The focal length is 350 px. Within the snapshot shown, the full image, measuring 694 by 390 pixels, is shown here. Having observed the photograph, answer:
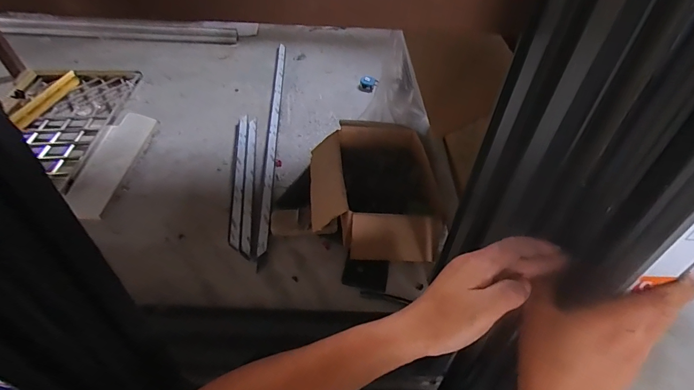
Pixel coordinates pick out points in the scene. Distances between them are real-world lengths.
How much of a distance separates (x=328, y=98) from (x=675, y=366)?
1.388 meters

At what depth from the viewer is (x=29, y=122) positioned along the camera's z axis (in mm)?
1318

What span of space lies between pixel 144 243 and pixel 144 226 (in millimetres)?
66

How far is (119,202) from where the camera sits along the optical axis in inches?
43.51

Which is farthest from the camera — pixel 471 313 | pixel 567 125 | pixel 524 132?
pixel 524 132

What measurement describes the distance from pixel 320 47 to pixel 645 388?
1746mm

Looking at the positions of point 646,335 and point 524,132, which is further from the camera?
point 524,132

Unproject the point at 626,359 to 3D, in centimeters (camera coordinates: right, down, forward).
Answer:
(21.2, 12.5, 26.6)

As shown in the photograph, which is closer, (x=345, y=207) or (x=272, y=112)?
(x=345, y=207)

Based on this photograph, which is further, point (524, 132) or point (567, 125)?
point (524, 132)

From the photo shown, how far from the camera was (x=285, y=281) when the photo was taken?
982mm

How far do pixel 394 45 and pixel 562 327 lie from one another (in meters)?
0.884

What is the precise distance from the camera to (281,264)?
100.1cm

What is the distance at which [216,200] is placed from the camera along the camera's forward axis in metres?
1.124

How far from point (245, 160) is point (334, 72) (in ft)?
2.182

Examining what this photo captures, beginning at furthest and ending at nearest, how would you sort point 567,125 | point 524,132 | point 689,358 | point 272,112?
point 272,112 → point 689,358 → point 524,132 → point 567,125

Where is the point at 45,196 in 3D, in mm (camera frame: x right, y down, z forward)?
(-323, 2, 376)

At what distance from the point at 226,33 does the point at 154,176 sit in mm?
948

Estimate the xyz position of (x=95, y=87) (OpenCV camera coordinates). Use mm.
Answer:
(-1071, -458, 1498)

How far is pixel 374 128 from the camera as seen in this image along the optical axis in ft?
3.839

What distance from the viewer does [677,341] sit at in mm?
894

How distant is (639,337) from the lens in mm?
267

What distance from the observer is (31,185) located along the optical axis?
35.4cm
